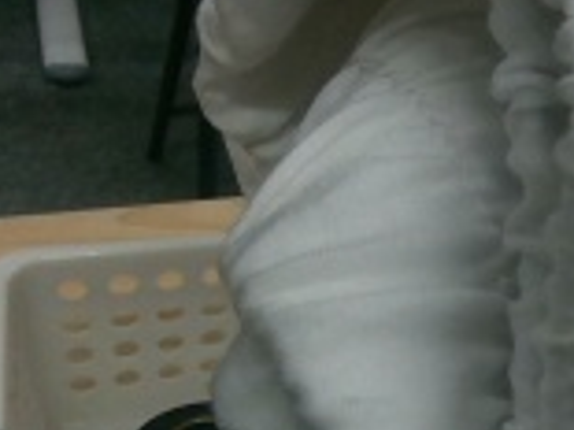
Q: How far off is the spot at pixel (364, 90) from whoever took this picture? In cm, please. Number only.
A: 8.3
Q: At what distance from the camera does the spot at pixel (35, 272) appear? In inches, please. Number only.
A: 10.7
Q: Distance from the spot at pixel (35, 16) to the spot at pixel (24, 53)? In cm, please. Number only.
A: 12.9
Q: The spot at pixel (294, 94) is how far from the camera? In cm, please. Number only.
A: 10.1
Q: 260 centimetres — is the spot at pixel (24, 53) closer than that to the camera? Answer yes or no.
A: Yes.
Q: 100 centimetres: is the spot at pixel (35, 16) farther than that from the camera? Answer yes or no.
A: Yes.
